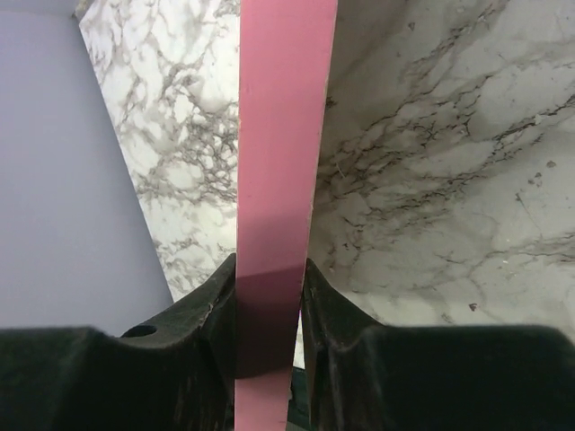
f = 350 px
What's the distance from my viewpoint to the spot at pixel (191, 350)? Measure in centimetres.
6.3
Which has the larger distance to the camera, the spot at pixel (498, 43) or the spot at pixel (331, 148)?
spot at pixel (331, 148)
Find the distance between the spot at pixel (198, 414) and the spot at pixel (247, 410). Measure in centimetres.
6.9
What's the z-distance of the spot at pixel (300, 62) from the camera? Measure in centimetres.
8.0
What is the distance between the spot at pixel (190, 37) and the spot at pixel (498, 43), measured point to point? Measure in centimetres.
40.3
How far is the spot at pixel (190, 37) from where the picture was taken? Measure in centimetres.
50.4
